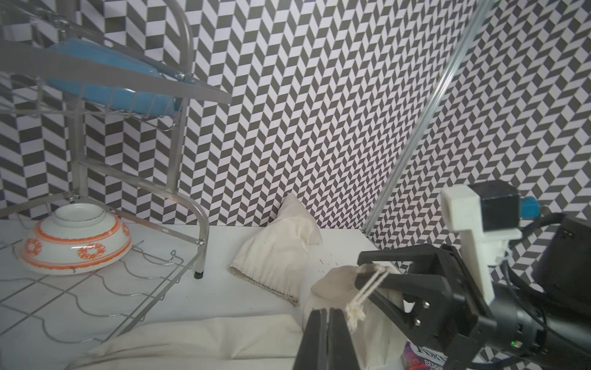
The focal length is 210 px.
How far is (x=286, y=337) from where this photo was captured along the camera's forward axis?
367mm

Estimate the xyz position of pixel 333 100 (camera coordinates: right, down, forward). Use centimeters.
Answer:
(7.1, -24.7, 58.4)

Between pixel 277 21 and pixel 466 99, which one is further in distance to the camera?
pixel 466 99

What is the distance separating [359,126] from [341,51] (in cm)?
21.1

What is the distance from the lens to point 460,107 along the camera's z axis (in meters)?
0.689

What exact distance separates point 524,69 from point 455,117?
0.602 feet

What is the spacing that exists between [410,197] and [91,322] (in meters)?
0.878

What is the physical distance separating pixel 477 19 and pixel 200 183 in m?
0.949

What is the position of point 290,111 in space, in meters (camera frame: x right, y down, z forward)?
(-0.047, -0.204, 0.543)

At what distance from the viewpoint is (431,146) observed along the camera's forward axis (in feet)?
2.469

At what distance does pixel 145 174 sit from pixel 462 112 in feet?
3.045

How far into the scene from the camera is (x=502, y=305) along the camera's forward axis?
0.175 metres

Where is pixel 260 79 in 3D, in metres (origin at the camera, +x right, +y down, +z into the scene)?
(-0.111, -0.250, 0.477)

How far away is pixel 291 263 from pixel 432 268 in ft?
1.203

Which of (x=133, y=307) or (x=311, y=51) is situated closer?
(x=133, y=307)

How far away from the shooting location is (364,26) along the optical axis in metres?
0.523

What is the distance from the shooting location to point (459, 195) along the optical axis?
0.539 ft

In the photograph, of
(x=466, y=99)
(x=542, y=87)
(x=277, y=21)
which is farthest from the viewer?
(x=466, y=99)

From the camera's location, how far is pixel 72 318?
0.290m

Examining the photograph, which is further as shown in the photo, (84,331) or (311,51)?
(311,51)

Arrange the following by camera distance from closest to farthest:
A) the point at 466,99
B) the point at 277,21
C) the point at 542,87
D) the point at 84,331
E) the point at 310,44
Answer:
1. the point at 84,331
2. the point at 277,21
3. the point at 310,44
4. the point at 542,87
5. the point at 466,99

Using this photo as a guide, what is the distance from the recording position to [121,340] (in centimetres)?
28.8

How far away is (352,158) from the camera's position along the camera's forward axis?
0.720 metres
